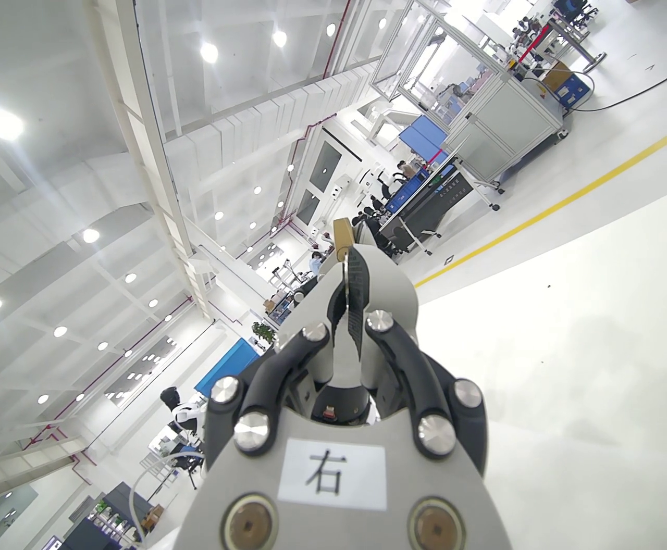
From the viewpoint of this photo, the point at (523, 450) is 0.213 m away.
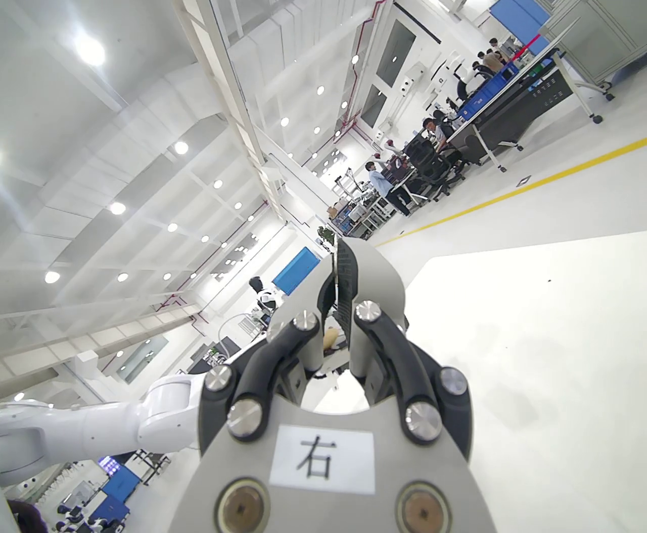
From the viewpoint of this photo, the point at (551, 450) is 0.185 m away.
